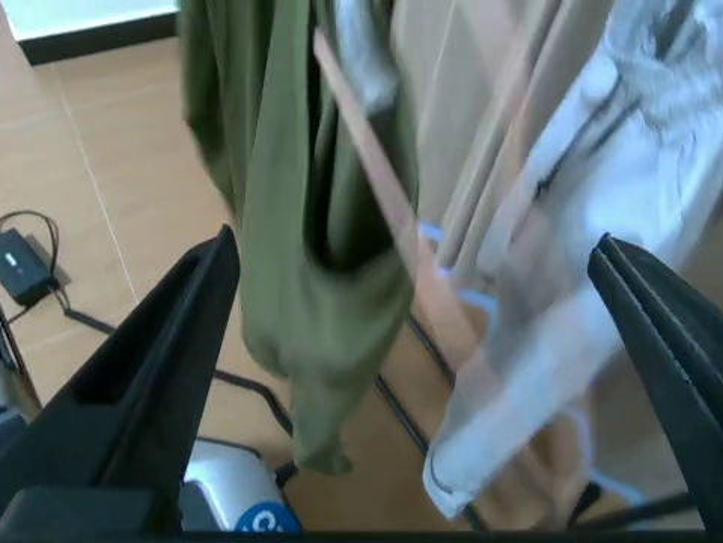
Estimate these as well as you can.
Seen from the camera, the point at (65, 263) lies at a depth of 129 cm.
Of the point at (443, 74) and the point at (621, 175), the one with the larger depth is the point at (443, 74).
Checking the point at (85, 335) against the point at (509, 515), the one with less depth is the point at (509, 515).
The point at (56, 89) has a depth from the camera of 163 cm.
